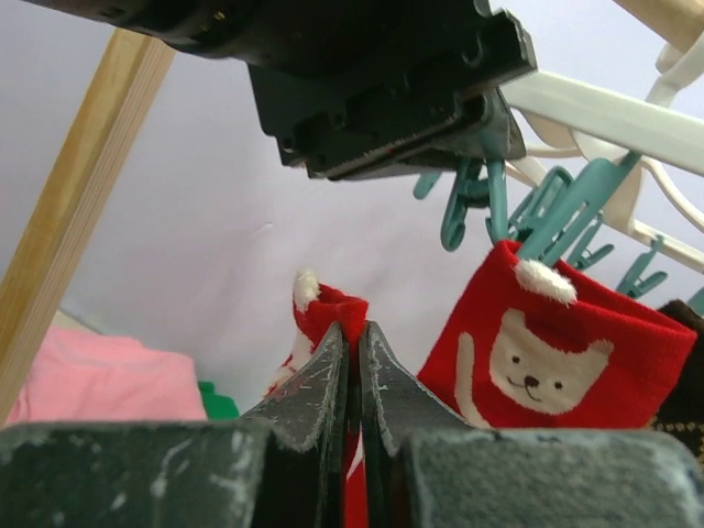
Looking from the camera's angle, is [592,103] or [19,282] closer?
[592,103]

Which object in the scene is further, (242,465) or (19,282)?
(19,282)

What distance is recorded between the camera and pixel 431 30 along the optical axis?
112 mm

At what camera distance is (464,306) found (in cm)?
18.0

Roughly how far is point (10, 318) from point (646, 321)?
29.0cm

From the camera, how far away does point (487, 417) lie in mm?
173

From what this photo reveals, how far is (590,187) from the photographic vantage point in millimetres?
163

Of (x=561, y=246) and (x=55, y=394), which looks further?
(x=55, y=394)

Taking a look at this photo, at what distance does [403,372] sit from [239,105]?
62.4 centimetres

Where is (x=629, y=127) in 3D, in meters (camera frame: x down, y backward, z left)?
(-0.047, -0.159, -0.096)

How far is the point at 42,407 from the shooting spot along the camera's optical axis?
0.46 metres

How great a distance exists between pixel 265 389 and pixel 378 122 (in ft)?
2.02

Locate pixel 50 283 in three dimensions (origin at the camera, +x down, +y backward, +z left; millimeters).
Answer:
(10, -260, 163)

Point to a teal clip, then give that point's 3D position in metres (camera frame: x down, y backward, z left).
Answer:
(470,198), at (-0.026, -0.187, -0.047)

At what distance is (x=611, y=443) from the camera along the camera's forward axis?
3.2 centimetres

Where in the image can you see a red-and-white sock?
(343, 308)

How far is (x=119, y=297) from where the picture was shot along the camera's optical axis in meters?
0.70

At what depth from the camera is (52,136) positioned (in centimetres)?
60.2

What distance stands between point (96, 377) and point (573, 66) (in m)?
0.66
